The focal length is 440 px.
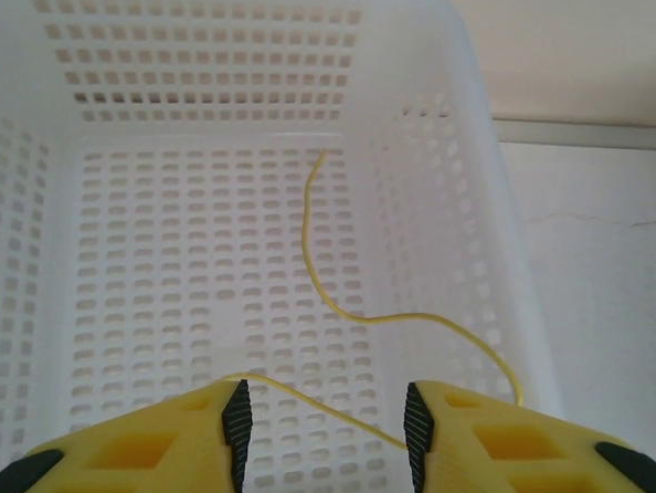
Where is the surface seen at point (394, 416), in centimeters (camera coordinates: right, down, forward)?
(3.9, 9.8, 25.2)

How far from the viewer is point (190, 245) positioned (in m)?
0.26

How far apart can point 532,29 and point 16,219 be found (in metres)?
0.32

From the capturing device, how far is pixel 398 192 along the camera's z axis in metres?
0.25

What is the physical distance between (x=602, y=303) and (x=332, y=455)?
0.22 metres

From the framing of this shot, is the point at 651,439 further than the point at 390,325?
Yes

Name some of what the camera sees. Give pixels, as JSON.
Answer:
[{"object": "thin yellow cable", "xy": [310, 271]}]

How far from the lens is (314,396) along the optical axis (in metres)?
0.25

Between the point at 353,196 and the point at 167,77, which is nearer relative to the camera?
the point at 167,77

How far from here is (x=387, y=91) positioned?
25.0 centimetres

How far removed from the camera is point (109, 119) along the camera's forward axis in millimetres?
263

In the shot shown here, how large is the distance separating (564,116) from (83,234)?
1.238 feet

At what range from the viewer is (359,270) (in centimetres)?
27.5

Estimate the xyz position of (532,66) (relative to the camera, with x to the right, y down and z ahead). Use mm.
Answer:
(144, -127, 304)

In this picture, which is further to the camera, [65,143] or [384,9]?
[65,143]

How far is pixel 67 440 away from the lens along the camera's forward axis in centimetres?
6.8

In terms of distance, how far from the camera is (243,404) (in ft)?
0.31

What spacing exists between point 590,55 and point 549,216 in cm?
11.3
